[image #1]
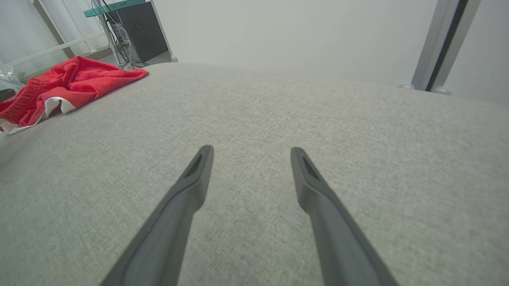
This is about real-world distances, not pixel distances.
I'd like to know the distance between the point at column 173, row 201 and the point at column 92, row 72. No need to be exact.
398 millimetres.
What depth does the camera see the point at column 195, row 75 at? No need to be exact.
350 millimetres.
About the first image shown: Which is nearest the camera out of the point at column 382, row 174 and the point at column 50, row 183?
The point at column 382, row 174.
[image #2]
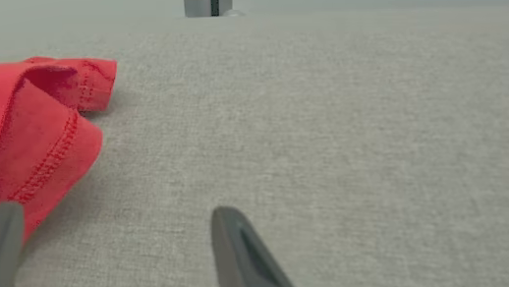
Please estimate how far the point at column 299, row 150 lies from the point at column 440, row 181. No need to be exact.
55 millimetres.
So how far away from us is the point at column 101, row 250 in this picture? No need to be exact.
175 millimetres.
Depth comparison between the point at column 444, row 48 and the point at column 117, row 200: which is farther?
The point at column 444, row 48.
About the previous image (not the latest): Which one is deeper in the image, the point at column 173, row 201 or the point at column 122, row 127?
The point at column 122, row 127.
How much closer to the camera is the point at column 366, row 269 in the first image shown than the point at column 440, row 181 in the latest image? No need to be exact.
159 millimetres.
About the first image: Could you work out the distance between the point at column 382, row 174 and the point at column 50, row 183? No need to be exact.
275 millimetres.
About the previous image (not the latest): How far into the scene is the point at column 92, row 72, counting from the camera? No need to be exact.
336 millimetres.
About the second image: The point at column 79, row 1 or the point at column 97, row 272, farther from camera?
The point at column 79, row 1.
